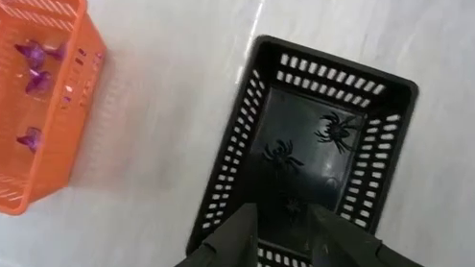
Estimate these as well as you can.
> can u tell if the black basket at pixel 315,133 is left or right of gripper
right
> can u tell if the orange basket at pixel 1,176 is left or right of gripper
left
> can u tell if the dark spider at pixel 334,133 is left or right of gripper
right
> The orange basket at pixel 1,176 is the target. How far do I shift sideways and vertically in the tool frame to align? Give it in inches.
8.4 left; 1.5 down
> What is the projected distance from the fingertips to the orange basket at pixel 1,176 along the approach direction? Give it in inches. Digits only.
5.1
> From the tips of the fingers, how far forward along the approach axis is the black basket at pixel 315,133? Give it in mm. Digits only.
148
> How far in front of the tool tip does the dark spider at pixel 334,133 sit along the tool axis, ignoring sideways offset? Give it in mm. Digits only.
147
